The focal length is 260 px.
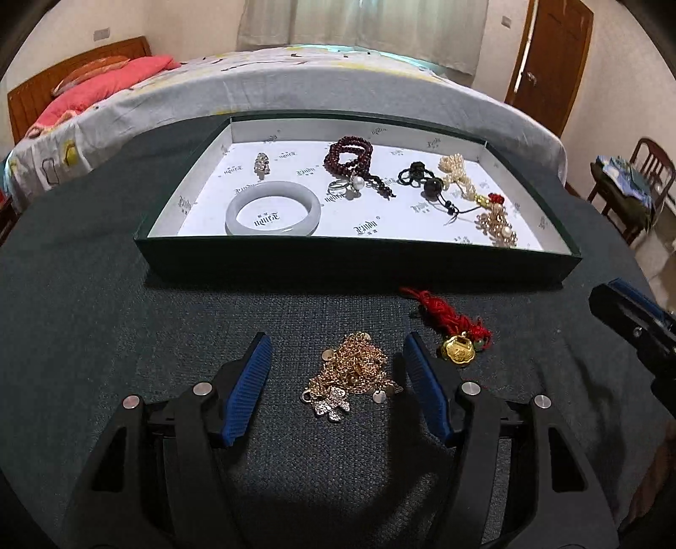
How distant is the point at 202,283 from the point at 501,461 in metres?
0.20

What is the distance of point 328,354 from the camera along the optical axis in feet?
0.41

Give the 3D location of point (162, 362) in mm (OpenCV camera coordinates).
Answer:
(-93, 47, 109)

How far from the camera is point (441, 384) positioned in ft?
0.26

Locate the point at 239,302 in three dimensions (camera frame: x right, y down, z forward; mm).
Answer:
(-55, 17, 138)

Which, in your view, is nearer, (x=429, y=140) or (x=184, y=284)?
(x=184, y=284)

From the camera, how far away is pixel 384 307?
0.14 meters

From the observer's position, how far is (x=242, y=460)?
0.09m

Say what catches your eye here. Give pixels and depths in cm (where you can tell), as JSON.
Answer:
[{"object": "chair", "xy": [624, 208]}, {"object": "white jade bangle", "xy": [274, 208]}, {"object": "dark red bead strand", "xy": [351, 154]}, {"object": "shallow dark green tray", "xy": [359, 262], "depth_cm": 13.8}, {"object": "gold charm", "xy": [459, 350], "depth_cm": 12.3}, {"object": "pearl ring", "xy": [352, 184]}]

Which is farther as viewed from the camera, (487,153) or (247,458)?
(487,153)

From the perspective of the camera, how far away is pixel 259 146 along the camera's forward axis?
0.855 feet

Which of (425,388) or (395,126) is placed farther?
(395,126)

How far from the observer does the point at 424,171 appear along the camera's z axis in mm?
233

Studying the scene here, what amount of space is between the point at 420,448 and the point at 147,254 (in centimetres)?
17.9

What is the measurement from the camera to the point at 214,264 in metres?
0.13

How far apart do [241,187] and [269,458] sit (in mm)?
202

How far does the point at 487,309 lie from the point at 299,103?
46.6 cm

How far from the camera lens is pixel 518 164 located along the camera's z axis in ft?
1.25
